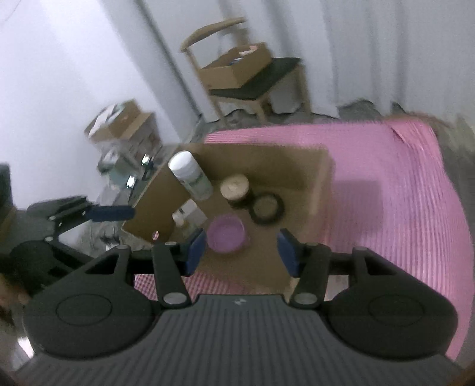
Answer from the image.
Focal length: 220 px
Prompt: To push the pink striped cloth located at (401, 190) aside, should the gripper travel along the right or left part of the frame?
Response: right

Prompt: With col = 1 - int(2 * x / width), which index would the open cardboard box located at (322, 175) get, column 0 or column 1?
Response: column 0

